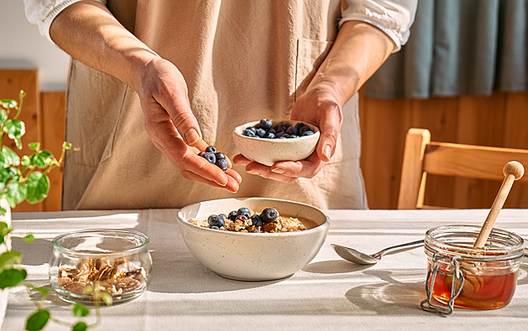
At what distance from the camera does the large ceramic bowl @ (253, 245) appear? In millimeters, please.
942mm

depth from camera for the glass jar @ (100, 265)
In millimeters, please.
907mm

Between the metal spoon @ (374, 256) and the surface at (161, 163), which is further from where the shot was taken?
The surface at (161, 163)

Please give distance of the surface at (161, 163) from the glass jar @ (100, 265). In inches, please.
15.7in

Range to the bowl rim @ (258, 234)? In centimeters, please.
93.9cm

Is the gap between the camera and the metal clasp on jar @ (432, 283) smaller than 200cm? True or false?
True

